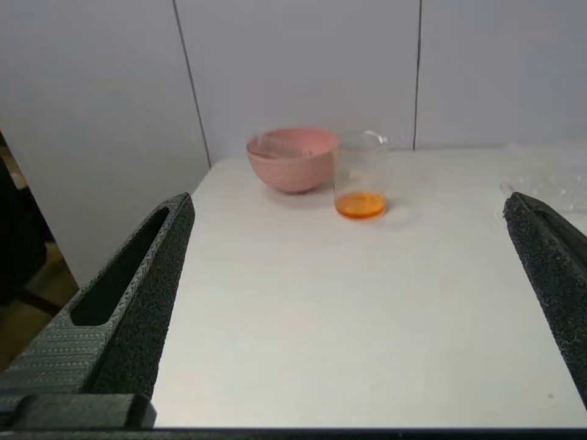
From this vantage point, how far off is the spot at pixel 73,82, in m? 0.741
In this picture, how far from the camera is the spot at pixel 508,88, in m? 0.666
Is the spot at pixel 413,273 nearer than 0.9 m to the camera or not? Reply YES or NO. YES
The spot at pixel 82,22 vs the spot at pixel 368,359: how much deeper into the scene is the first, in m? 0.333
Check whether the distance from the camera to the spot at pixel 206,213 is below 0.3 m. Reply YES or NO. NO
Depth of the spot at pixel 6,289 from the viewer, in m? 1.207
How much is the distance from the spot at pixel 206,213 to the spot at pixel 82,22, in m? 0.402
